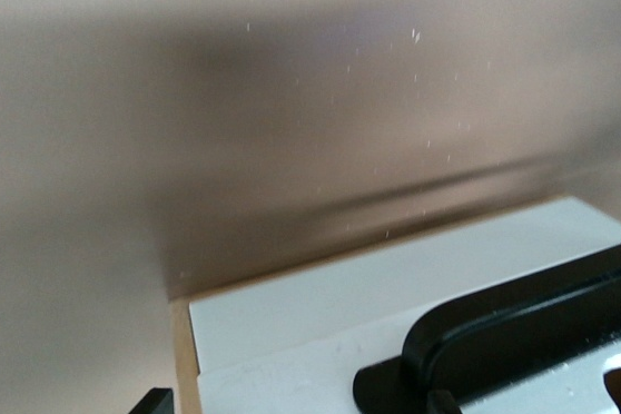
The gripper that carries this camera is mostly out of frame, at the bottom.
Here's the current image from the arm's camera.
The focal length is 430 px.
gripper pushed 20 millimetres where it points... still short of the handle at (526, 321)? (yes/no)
Yes.
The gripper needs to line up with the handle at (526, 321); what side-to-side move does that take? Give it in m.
Right 0.103 metres.
